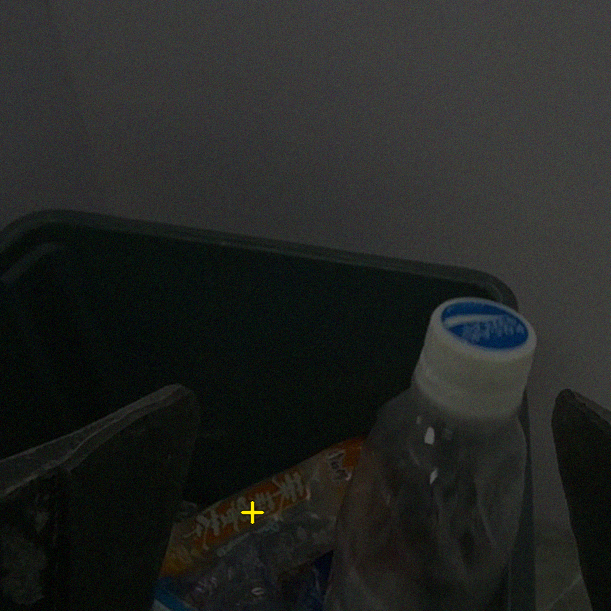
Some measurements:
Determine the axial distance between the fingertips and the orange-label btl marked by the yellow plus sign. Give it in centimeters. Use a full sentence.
In the gripper's forward direction, the gap from the tips to the orange-label btl marked by the yellow plus sign measures 6.8 cm.

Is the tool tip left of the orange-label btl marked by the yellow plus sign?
nope

